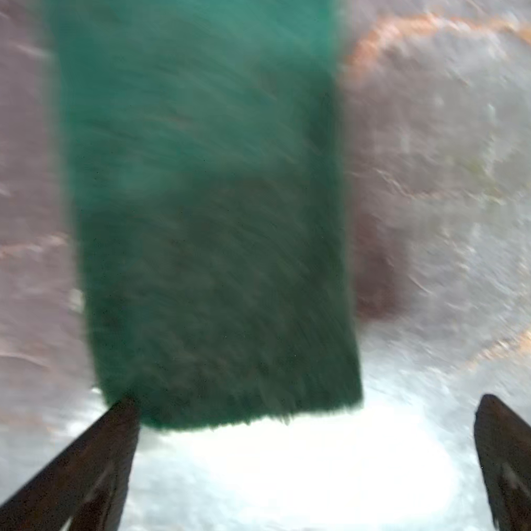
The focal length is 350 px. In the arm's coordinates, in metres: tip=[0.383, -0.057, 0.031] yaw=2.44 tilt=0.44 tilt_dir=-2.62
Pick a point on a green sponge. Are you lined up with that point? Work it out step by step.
Green sponge: pixel (190, 16)
Going straight down, the gripper lands at: (292, 378)
Offset right in the image ≈ -0.030 m
Offset up in the image ≈ 0.105 m
Image right, in the arm's axes = (cos(yaw), sin(yaw)) = (cos(2.44), sin(2.44)) = (-0.764, 0.645)
Image up, in the arm's axes = (-sin(yaw), cos(yaw)) = (-0.645, -0.764)
Move = offset right * image right + offset up * image up = -0.030 * (-0.764, 0.645) + 0.105 * (-0.645, -0.764) = (-0.045, -0.100) m
Target = tip + move = (0.383, -0.057) + (-0.045, -0.100) = (0.338, -0.157) m
Distance to move = sqrt((-0.045)^2 + (-0.100)^2) = 0.110 m
Lined up (within 0.02 m)? 0.110 >= 0.02, so no
